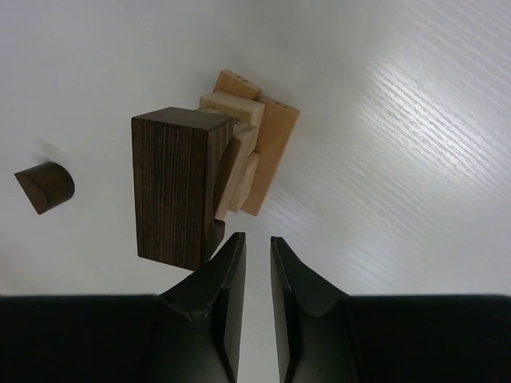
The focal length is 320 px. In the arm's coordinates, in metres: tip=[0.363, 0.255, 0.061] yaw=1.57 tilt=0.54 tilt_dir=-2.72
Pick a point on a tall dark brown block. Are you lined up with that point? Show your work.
Tall dark brown block: pixel (177, 187)
Spot straight below the gripper: (282, 188)
Error right in the picture ≈ -0.024 m
Error up in the picture ≈ 0.034 m
Picture right, in the arm's axes = (cos(yaw), sin(yaw)) = (cos(1.57), sin(1.57)) = (0.001, 1.000)
Picture up, in the arm's axes = (-sin(yaw), cos(yaw)) = (-1.000, 0.001)
Move = error right × picture right + error up × picture up = -0.024 × (0.001, 1.000) + 0.034 × (-1.000, 0.001) = (-0.034, -0.024) m
Goal = tip + move = (0.363, 0.255) + (-0.034, -0.024) = (0.329, 0.231) m
Distance to move = √((-0.034)² + (-0.024)²) = 0.042 m
Lined up (within 0.02 m)? 0.042 ≥ 0.02, so no
